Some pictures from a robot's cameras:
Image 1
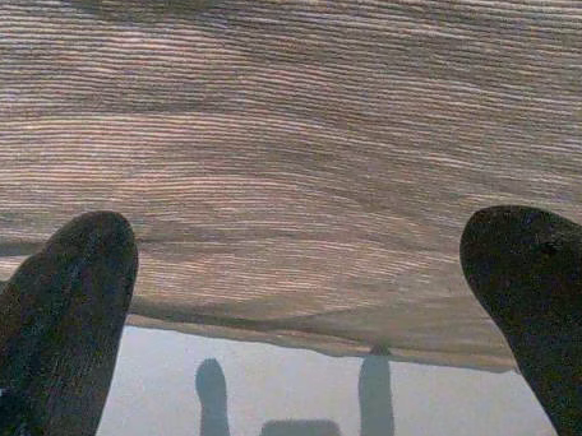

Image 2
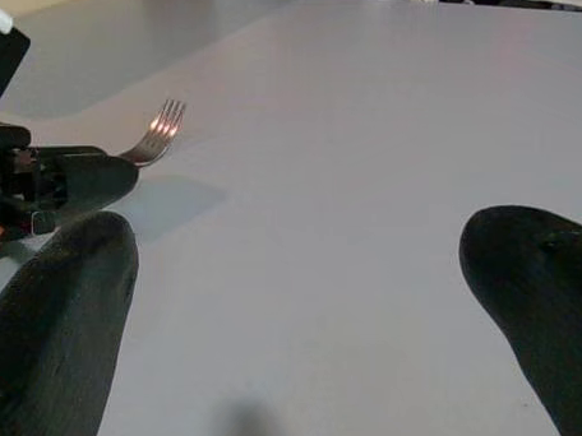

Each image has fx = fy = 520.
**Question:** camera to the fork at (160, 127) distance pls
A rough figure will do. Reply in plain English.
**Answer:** Relative to the camera, the fork at (160, 127) sits at a depth of 34 cm.

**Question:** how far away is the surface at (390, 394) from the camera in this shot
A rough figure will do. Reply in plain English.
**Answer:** The depth at the surface at (390, 394) is 18 cm.

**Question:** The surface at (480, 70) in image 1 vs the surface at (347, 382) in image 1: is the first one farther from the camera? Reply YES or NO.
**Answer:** NO

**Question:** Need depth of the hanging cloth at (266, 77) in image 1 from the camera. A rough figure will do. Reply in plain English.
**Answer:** The distance from the camera to the hanging cloth at (266, 77) in image 1 is 12 cm.

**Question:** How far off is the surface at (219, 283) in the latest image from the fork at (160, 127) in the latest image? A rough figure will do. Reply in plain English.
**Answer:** A string stretched from the fork at (160, 127) in the latest image to the surface at (219, 283) in the latest image would measure 15 cm.

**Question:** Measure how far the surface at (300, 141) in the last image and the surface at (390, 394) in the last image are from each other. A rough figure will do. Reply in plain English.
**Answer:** Between the surface at (300, 141) in the last image and the surface at (390, 394) in the last image, the distance is 19 cm.

